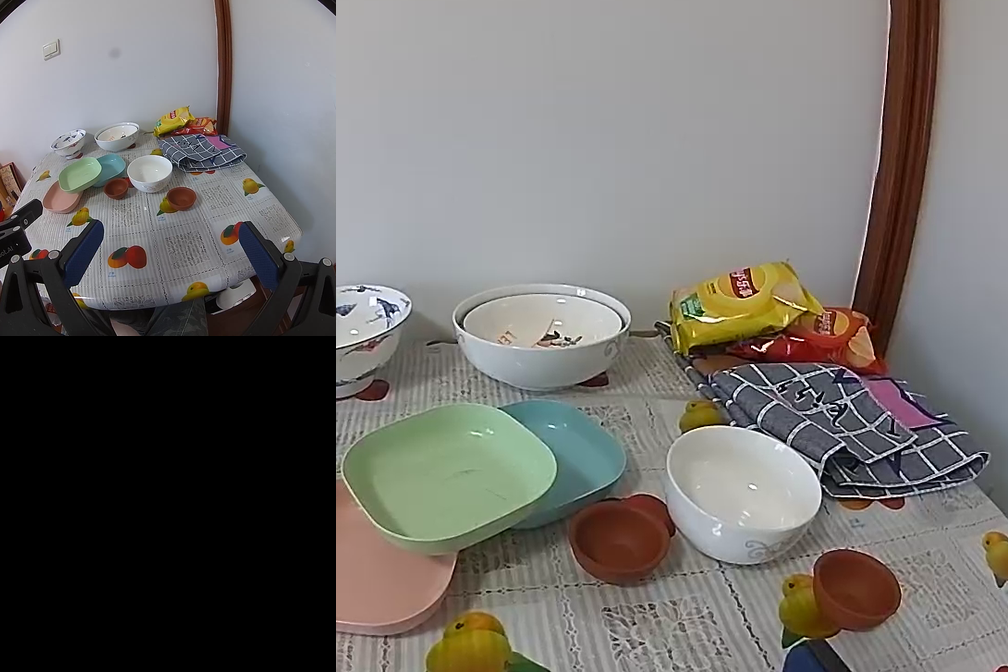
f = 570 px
Q1. Compared with the pink plate seen at (353, 570), is the blue plate seen at (579, 453) farther from the camera? Return JSON.
A1. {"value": true}

Q2. The green plate seen at (451, 477) and the spot at pixel (786, 288): which one is nearer to the camera? Return JSON.
A2. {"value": "green plate seen at (451, 477)"}

Q3. How far is the white bowl seen at (744, 493) from the spot at pixel (547, 413)? Use centimeters. Return JSON.
A3. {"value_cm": 19.5}

Q4. Work out how far the spot at pixel (605, 395) is from the camera's viewpoint. Use centimeters. Return JSON.
A4. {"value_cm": 59.9}

Q5. At what distance from the camera does the white bowl seen at (744, 493) appear? Use centimeters. Return JSON.
A5. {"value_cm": 46.2}

Q6. Is the spot at pixel (743, 248) farther from the camera than the spot at pixel (547, 413), or is it the other way around? Return JSON.
A6. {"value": "spot at pixel (743, 248)"}

Q7. What's the z-distance of the spot at pixel (397, 329) from the camera? Use centimeters. Return JSON.
A7. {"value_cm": 53.2}

